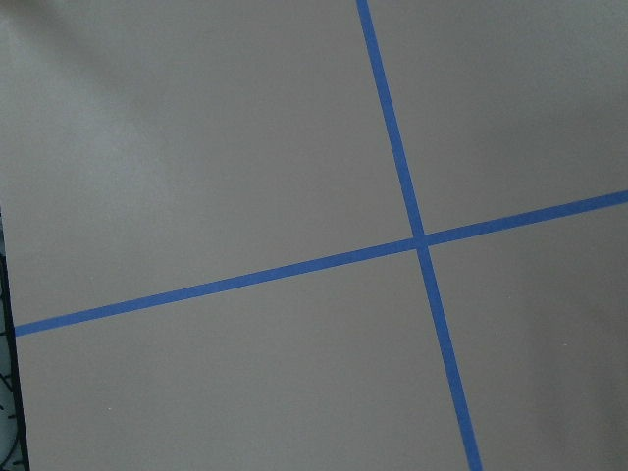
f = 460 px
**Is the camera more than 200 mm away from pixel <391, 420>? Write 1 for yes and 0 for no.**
1

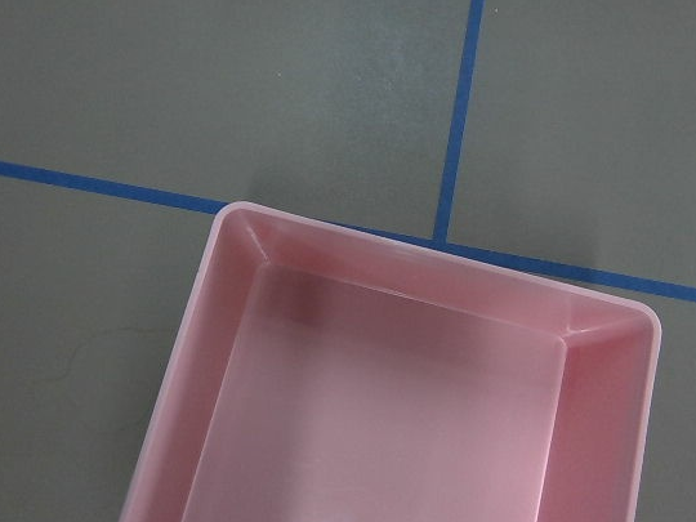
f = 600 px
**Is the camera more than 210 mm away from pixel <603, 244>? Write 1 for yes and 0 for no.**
1

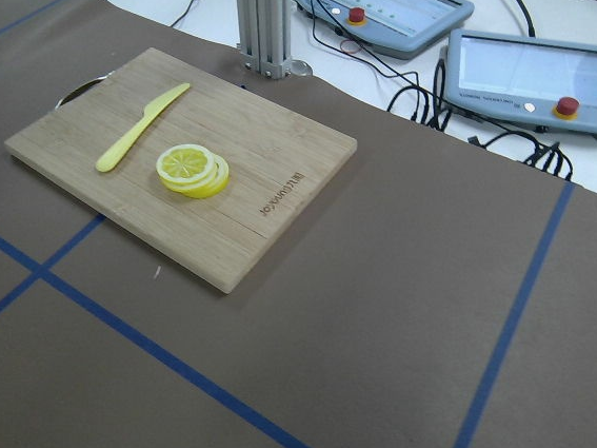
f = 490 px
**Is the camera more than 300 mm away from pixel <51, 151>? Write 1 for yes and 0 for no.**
1

